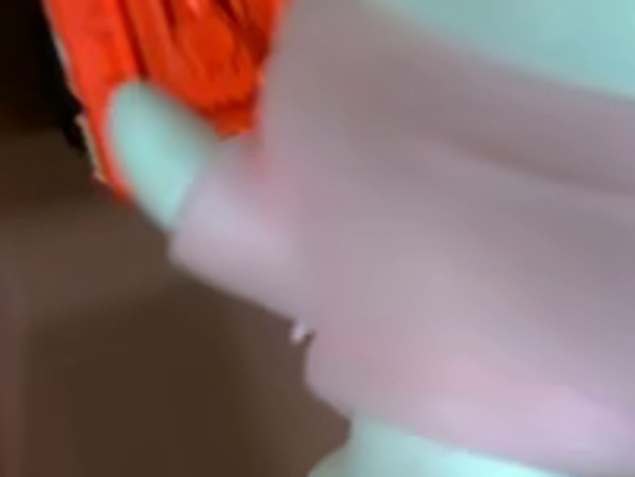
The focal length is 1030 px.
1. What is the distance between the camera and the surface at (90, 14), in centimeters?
The camera is 17.7 centimeters from the surface at (90, 14).
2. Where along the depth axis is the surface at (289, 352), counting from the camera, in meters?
Estimated at 0.249 meters.
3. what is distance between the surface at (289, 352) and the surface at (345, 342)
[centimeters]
17.2 centimeters or so.
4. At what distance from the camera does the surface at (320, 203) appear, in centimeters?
The surface at (320, 203) sits about 7.7 centimeters away.
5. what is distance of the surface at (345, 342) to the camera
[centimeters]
The depth is 7.8 centimeters.
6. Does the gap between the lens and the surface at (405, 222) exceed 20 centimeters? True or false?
False.
